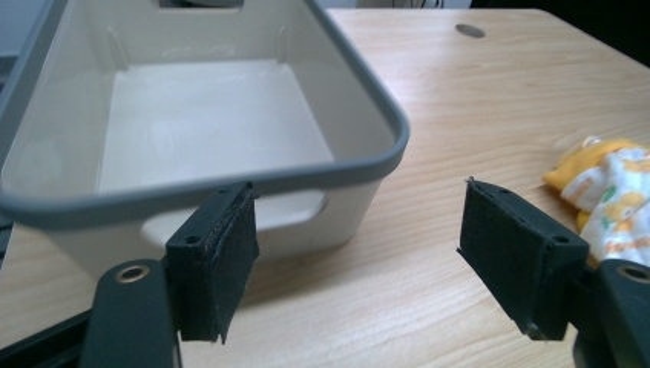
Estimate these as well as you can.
What is the depth value of point (321, 203)? Measure in cm. 17.9 centimetres.
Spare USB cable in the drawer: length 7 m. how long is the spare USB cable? The spare USB cable is 7 m long.
How far is the cloth at (609, 195) from where the picture was taken? Measure in cm. 23.0 centimetres.
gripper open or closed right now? It's open.
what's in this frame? A wrist view of a wooden table with a pale grey-rimmed plastic bin on the left, a yellow and white patterned fabric item on the right, and black gripper fingers in front.
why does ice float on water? Ice is less dense than liquid water, because its molecules sit in a more open structure when frozen.
